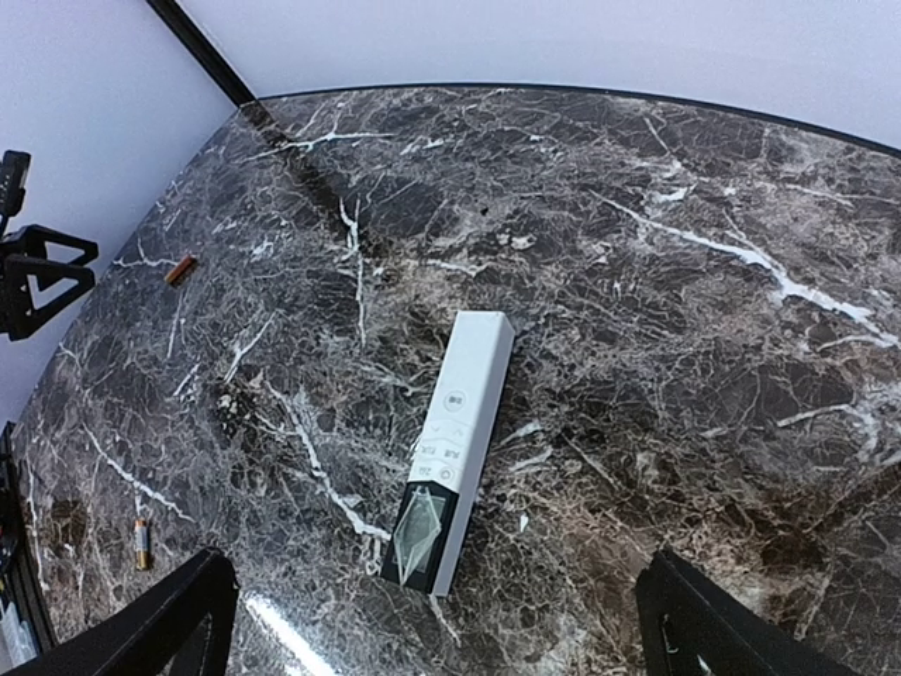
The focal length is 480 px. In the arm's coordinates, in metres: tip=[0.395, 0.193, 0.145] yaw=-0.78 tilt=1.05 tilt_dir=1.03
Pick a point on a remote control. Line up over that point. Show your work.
Remote control: pixel (451, 448)
Going straight down, the gripper lands at: (553, 592)
Offset right in the picture ≈ -0.041 m
Offset up in the picture ≈ 0.072 m
Picture right, in the arm's axes = (cos(yaw), sin(yaw)) = (cos(-0.78), sin(-0.78)) = (0.711, -0.703)
Picture up, in the arm's axes = (-sin(yaw), cos(yaw)) = (0.703, 0.711)
Move = offset right × picture right + offset up × picture up = -0.041 × (0.711, -0.703) + 0.072 × (0.703, 0.711) = (0.021, 0.080) m
New position = tip + move = (0.395, 0.193) + (0.021, 0.080) = (0.416, 0.273) m
Distance to move = √(0.021² + 0.080²) = 0.083 m
Lined up already (within 0.02 m)? 0.083 ≥ 0.02, so no
